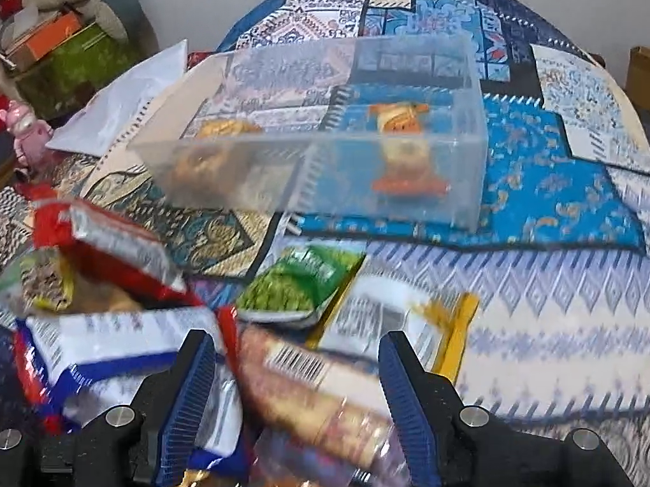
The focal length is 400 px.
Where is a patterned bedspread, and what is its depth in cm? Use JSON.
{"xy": [600, 322], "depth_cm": 17.0}
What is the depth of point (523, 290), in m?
0.203
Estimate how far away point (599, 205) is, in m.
0.219
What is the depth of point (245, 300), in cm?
22.5
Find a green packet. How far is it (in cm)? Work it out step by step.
Pixel: (292, 293)
Opposite edges: (273, 265), (327, 305)
Size in pixels = √((327 − 273)² + (305 − 265)²) = 67 px
True size ≈ 3.7 cm
Depth = focal length × true size ÷ size in pixels = 400 × 3.7 ÷ 67 = 22.1 cm
